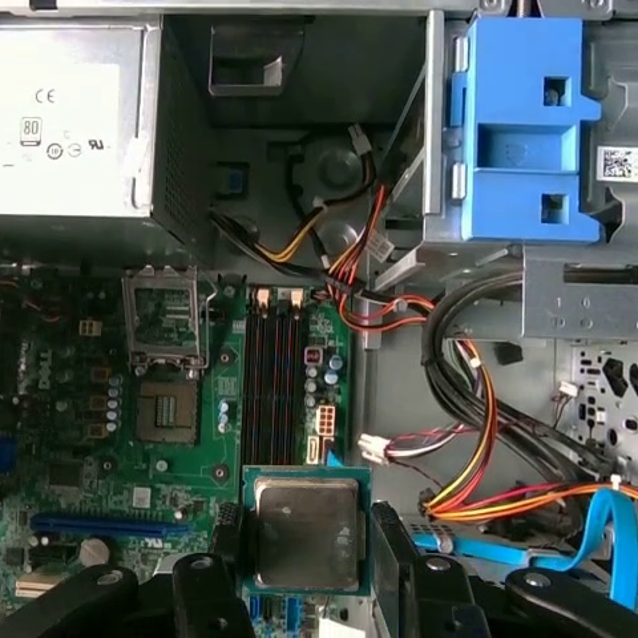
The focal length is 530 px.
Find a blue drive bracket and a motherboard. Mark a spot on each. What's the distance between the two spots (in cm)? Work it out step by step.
Blue drive bracket: pixel (520, 106), depth ≈ 18.8 cm
Motherboard: pixel (140, 388), depth ≈ 34.6 cm
Offset across the image ≈ 21.2 cm
Depth offset = 34.6 - 18.8 = 15.8 cm
Total distance = √(offset across the image² + depth offset²) = √(21.2² + 15.8²) = 26.4 cm
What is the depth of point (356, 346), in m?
0.349
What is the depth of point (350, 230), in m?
0.355
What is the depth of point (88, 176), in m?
0.209
